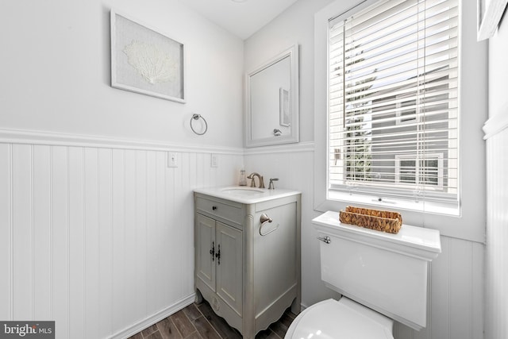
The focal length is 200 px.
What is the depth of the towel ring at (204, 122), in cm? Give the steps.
Edge pixels: (198, 113), (198, 135)
Physical size ~ 18.3 cm
Size in pixels = 135 - 113 = 22 px
Distance = focal length * physical size / size in pixels = 200 * 18.3 / 22 = 166.4 cm
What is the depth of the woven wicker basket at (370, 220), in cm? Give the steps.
Edge pixels: (338, 215), (402, 224)
Physical size ~ 32.5 cm
Size in pixels = sqrt((402 - 338)**2 + (224 - 215)**2) = 65 px
Distance = focal length * physical size / size in pixels = 200 * 32.5 / 65 = 100.0 cm
